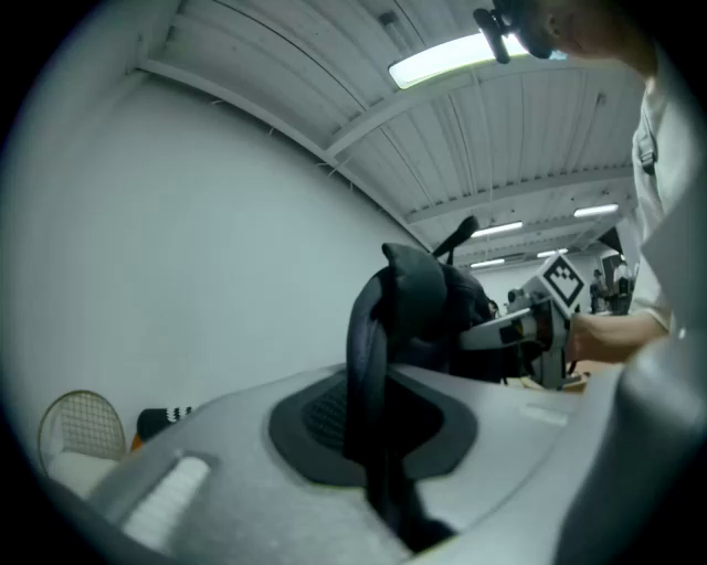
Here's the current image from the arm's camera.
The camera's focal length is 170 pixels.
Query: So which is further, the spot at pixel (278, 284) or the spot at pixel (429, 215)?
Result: The spot at pixel (429, 215)
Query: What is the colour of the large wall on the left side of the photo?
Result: White or pale grey
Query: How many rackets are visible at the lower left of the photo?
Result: One
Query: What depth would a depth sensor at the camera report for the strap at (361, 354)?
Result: Approximately 0.3 feet
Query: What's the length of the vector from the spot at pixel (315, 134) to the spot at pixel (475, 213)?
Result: Approximately 10.8 feet
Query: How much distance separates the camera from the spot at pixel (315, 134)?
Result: Approximately 5.2 feet
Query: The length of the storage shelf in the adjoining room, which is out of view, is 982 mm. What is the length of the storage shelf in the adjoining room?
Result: 982 mm
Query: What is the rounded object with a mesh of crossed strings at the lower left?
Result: It appears to be a racket.
